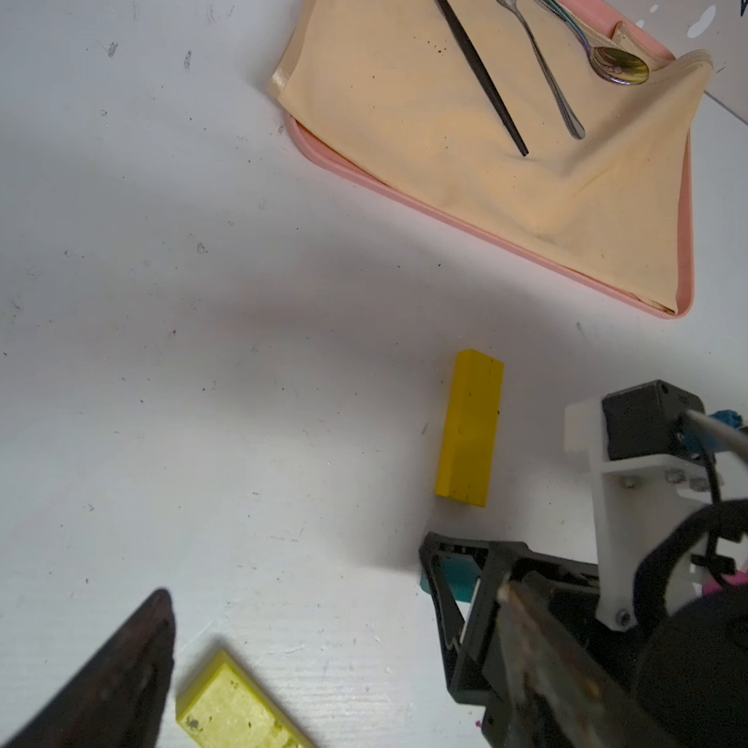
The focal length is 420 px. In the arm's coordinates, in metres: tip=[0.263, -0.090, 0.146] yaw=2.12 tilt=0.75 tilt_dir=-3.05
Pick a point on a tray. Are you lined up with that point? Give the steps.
Tray: pixel (684, 285)
Spot straight below the gripper: (233, 519)
Offset right in the image ≈ 0.380 m
Offset up in the image ≈ 0.166 m
Image right, in the arm's axes = (cos(yaw), sin(yaw)) = (cos(2.12), sin(2.12)) = (-0.522, 0.853)
Image up, in the arm's axes = (-sin(yaw), cos(yaw)) = (-0.853, -0.522)
Move = offset right * image right + offset up * image up = 0.380 * (-0.522, 0.853) + 0.166 * (-0.853, -0.522) = (-0.340, 0.237) m
New position = tip + move = (0.263, -0.090) + (-0.340, 0.237) = (-0.077, 0.147) m
Length of the move = sqrt((-0.340)^2 + 0.237^2) = 0.414 m
Lined up (within 0.02 m)? 0.414 >= 0.02, so no
